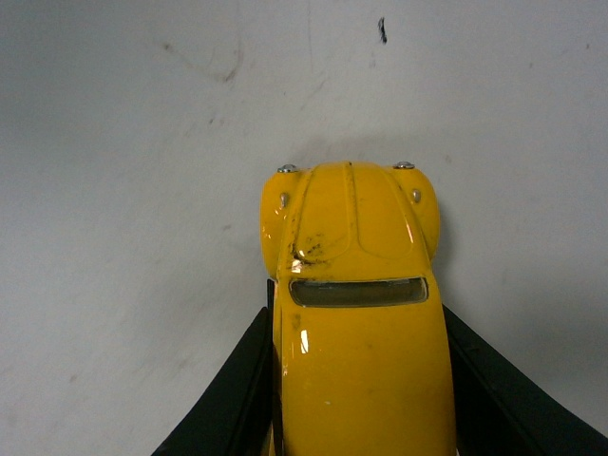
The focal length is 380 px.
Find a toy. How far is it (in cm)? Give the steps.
Pixel: (353, 286)
Edge pixels: (272, 312), (441, 307)
Size in the image = √((441 − 272)² + (312 − 307)²) = 169 px
Physical size ≈ 3.7 cm
Distance from the camera = focal length × physical size / size in the image = 380 × 3.7 / 169 = 8.3 cm
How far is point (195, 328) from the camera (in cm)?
11.3
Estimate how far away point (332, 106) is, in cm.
13.0
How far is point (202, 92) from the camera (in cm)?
13.0
